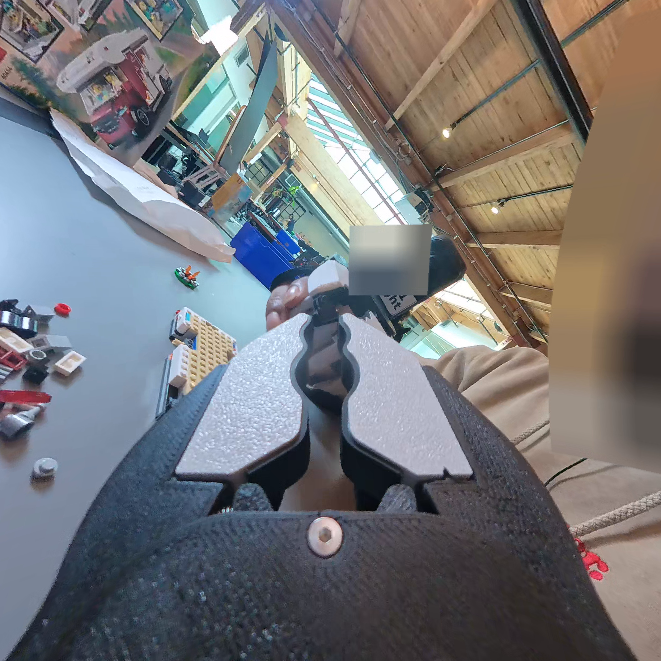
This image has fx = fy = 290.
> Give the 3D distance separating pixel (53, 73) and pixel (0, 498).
Approx. 56.6 centimeters.
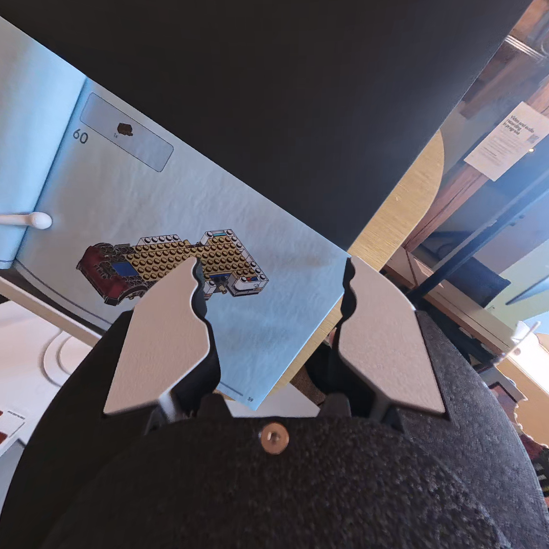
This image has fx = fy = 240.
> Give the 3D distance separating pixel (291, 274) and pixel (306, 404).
Approx. 32.8 centimeters.
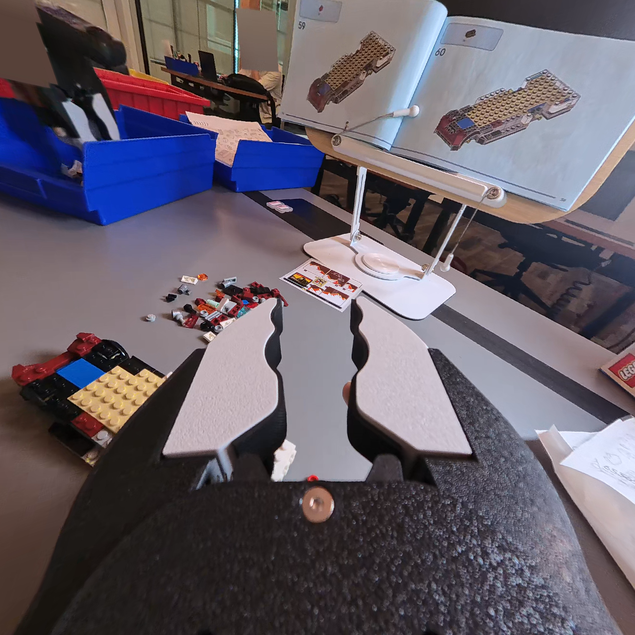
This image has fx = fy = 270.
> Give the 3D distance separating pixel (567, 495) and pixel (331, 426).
Approx. 19.1 centimeters.
